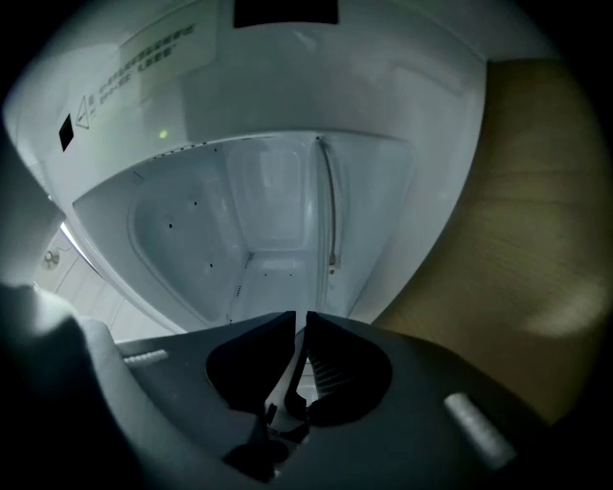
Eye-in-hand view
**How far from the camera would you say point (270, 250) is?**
35.8 cm

